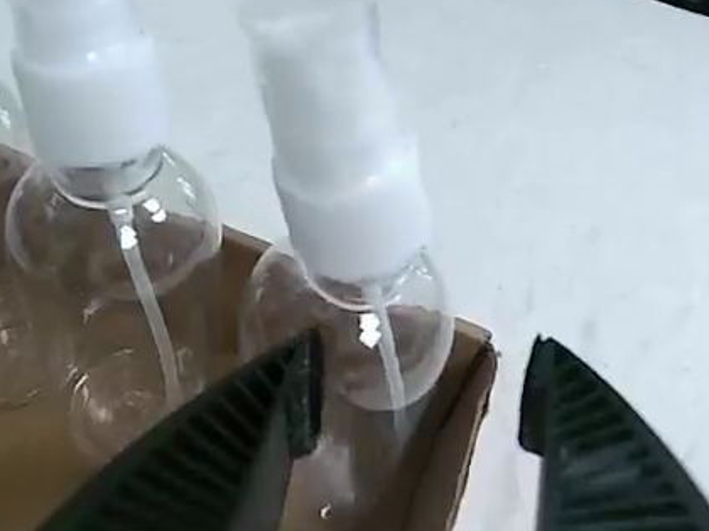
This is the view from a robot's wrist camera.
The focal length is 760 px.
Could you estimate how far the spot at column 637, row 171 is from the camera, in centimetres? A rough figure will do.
34 centimetres.
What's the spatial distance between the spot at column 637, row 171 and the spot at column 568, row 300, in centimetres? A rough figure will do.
9 centimetres.
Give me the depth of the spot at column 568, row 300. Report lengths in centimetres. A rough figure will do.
29 centimetres.
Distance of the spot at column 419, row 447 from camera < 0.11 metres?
No.
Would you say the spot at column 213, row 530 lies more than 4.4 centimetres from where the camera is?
Yes.
